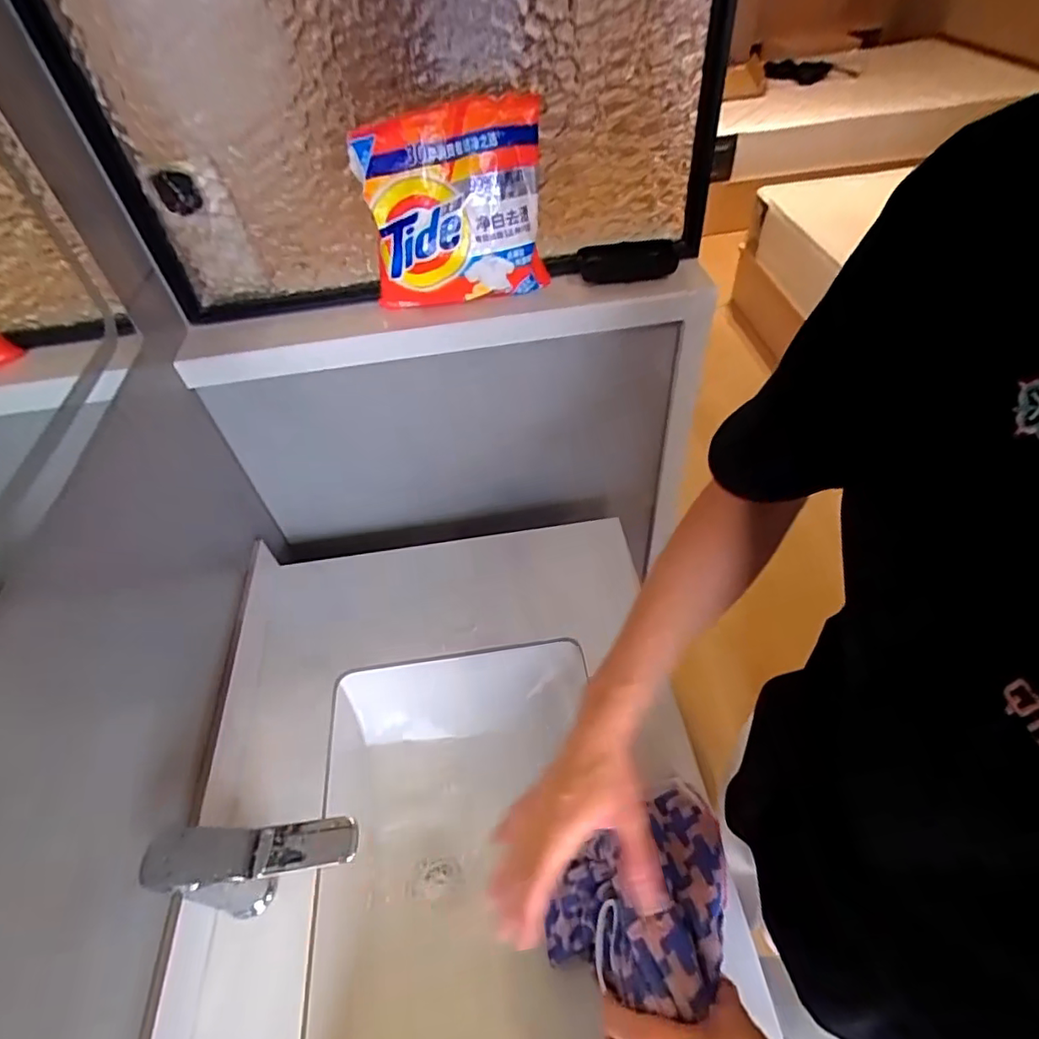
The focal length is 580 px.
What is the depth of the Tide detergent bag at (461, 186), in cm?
59.6
